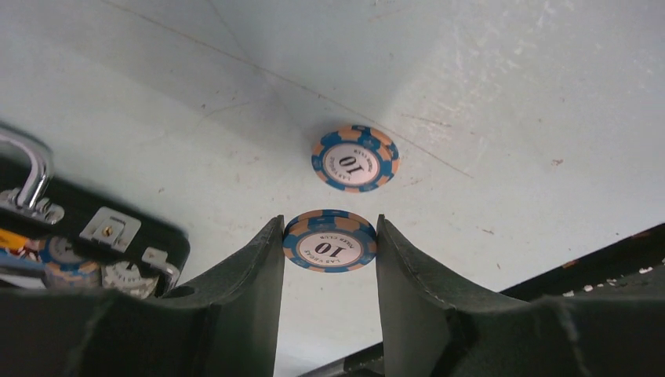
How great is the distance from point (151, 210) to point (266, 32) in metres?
0.175

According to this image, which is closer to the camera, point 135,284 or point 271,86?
point 271,86

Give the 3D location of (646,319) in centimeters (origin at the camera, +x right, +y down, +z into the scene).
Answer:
(3.0, 1.3, 3.2)

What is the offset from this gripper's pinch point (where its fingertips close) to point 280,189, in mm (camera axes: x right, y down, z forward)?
(-31, -16, 51)

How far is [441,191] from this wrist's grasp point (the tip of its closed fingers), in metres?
0.066

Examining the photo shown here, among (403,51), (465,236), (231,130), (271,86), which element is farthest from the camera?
(465,236)

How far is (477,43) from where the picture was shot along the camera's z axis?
0.393 feet

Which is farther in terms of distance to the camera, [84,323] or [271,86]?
[271,86]

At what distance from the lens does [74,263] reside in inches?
9.43

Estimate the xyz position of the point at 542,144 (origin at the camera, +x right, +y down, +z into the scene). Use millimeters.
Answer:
(90, -19, 145)

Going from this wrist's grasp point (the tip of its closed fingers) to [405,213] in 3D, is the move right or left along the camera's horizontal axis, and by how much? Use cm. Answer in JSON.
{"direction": "right", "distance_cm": 4.3}

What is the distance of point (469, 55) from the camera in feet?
0.405

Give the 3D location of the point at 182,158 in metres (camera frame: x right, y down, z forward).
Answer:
(-0.089, -0.018, 0.195)

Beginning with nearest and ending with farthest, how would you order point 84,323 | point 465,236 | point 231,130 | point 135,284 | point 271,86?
1. point 84,323
2. point 271,86
3. point 231,130
4. point 465,236
5. point 135,284

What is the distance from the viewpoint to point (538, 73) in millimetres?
123

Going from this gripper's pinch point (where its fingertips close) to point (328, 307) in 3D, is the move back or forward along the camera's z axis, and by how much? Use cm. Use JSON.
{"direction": "back", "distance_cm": 8.3}

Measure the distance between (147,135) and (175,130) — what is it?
0.020 m

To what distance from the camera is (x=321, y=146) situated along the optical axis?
0.162 meters

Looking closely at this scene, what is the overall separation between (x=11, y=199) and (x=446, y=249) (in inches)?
10.71

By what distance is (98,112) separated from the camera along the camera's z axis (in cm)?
18.0

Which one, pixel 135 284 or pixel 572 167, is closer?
pixel 572 167

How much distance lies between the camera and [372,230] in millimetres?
141

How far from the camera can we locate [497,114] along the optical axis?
13.9 centimetres

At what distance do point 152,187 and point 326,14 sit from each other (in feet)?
0.549

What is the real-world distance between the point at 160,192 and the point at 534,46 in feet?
0.732

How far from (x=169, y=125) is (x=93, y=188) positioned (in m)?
0.109

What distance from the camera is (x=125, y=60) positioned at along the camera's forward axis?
151 millimetres
